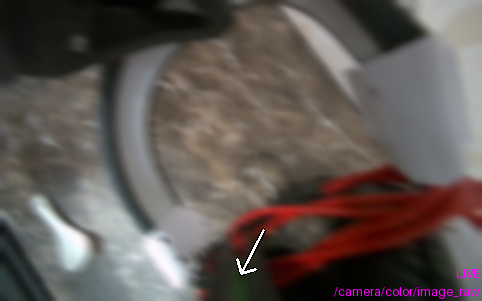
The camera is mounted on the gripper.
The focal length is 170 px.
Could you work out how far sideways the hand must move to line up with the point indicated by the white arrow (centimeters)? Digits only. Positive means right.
0.1
